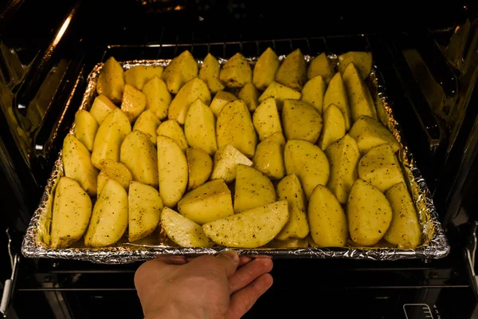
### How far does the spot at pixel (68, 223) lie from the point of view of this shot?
approx. 71.7 centimeters

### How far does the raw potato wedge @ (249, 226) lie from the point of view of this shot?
approx. 69.7 centimeters

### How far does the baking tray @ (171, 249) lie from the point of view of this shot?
approx. 70.1 centimeters

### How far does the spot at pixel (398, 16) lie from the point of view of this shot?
approx. 85.5 centimeters

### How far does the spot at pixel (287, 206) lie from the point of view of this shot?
approx. 69.5 centimeters

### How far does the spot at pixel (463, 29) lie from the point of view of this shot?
approx. 67.9 centimeters

